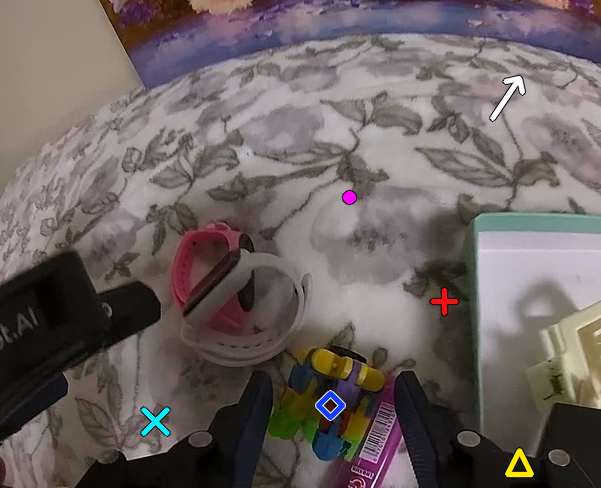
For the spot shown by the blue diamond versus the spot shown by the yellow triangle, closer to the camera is the spot shown by the yellow triangle.
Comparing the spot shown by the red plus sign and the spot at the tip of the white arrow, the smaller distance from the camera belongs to the spot shown by the red plus sign.
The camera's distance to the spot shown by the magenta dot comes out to 0.179 m.
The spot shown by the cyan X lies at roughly 0.151 m from the camera.
